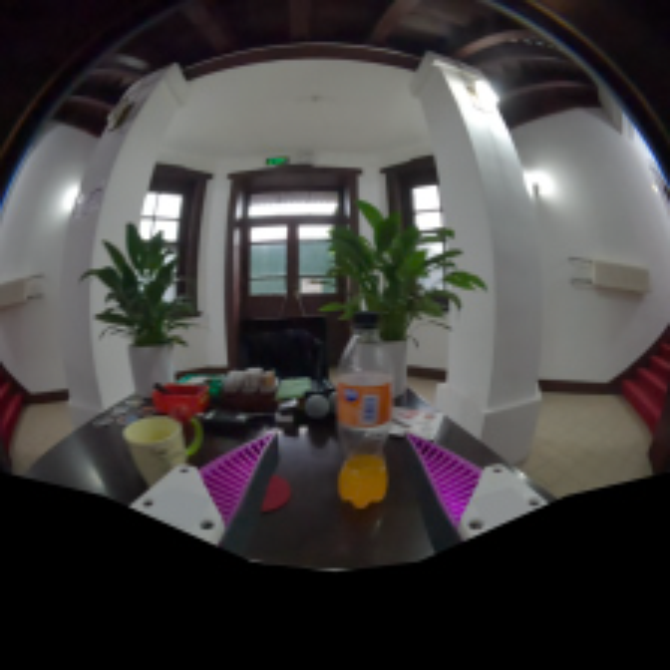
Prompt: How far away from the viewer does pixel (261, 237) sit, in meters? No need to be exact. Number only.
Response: 4.1

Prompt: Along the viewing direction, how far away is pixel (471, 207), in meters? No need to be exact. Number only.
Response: 1.2

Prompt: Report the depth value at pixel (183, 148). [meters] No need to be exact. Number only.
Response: 2.6

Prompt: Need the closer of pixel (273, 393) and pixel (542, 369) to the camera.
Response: pixel (273, 393)

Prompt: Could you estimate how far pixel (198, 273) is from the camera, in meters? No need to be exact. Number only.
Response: 3.7

